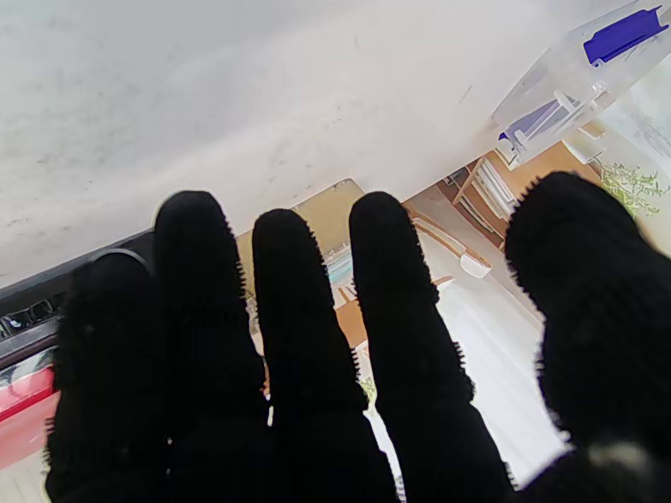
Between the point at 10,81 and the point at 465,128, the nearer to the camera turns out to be the point at 10,81.
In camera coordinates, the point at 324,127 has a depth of 0.307 m.
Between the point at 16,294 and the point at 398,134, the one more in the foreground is the point at 16,294.
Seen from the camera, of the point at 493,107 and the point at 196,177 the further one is the point at 493,107.
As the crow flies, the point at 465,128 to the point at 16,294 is 0.449 m.
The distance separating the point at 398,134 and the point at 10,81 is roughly 0.309 m.
